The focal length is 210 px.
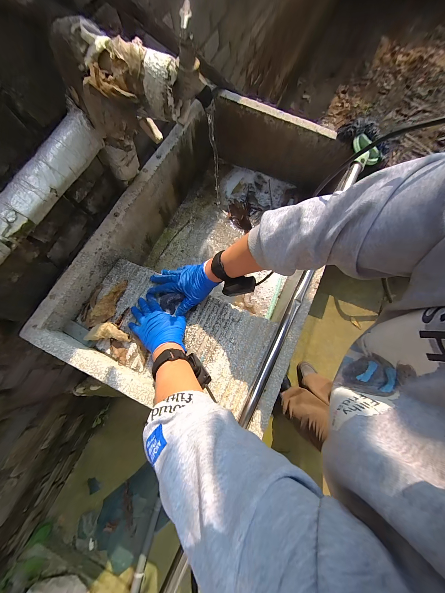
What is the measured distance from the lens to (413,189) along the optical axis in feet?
0.607

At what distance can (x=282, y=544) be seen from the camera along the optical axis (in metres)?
0.126

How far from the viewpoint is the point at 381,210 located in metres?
0.203

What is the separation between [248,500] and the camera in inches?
5.84

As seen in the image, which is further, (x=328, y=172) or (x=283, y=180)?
(x=283, y=180)

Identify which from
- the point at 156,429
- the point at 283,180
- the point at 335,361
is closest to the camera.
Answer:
the point at 156,429

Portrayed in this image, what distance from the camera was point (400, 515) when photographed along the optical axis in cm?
11.2

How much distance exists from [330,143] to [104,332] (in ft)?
2.616

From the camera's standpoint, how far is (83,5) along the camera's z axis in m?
0.361

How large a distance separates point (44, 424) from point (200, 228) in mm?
835

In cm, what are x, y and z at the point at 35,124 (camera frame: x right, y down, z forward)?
(-32.4, -29.8, 35.7)

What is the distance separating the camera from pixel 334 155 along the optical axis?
2.152ft

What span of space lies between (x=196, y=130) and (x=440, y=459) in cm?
82.2

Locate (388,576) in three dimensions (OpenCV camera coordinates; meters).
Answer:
(0.075, 0.127, 0.099)

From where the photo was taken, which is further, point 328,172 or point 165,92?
point 328,172

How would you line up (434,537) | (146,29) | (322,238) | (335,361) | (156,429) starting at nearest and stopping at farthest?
(434,537) < (156,429) < (322,238) < (146,29) < (335,361)

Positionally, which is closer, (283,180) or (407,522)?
(407,522)

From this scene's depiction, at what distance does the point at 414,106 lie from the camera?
5.549 ft

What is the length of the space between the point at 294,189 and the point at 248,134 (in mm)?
252

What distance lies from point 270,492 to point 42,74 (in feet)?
2.044

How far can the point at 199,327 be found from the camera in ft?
1.595

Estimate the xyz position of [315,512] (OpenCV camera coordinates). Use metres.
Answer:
(0.061, 0.141, 0.142)

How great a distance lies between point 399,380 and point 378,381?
23 millimetres
